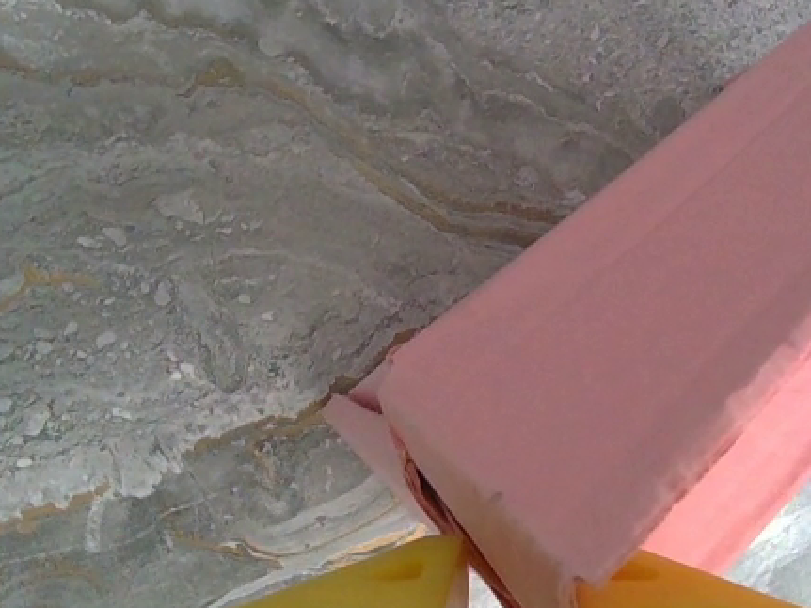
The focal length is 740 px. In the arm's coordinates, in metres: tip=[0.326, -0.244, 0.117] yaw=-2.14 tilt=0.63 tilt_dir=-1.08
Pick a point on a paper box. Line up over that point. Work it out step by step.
Paper box: at (736, 279)
Spot straight below the gripper: (510, 576)
Error right in the picture ~ 0.022 m
Error up in the picture ~ 0.036 m
Picture right, in the arm's axes = (cos(yaw), sin(yaw)) = (cos(-2.14), sin(-2.14)) = (-0.539, -0.842)
Picture up, in the arm's axes = (-sin(yaw), cos(yaw)) = (0.842, -0.539)
Move = error right * picture right + error up * picture up = 0.022 * (-0.539, -0.842) + 0.036 * (0.842, -0.539) = (0.018, -0.038) m
Goal = tip + move = (0.326, -0.244) + (0.018, -0.038) = (0.344, -0.282) m
Distance to move = sqrt(0.018**2 + (-0.038)**2) = 0.042 m
Already lined up (within 0.02 m)? 0.042 >= 0.02, so no
